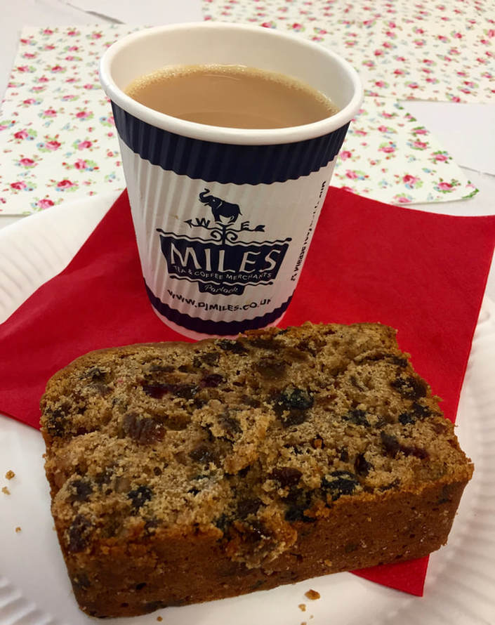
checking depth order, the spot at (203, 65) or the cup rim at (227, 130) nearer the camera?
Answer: the cup rim at (227, 130)
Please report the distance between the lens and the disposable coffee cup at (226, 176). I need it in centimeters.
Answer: 24.2cm
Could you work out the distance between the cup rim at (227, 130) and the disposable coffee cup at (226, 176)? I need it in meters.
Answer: 0.016m
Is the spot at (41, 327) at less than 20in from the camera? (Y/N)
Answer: Y
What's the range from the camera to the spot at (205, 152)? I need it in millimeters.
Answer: 237mm
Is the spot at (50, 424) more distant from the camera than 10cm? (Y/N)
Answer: Y
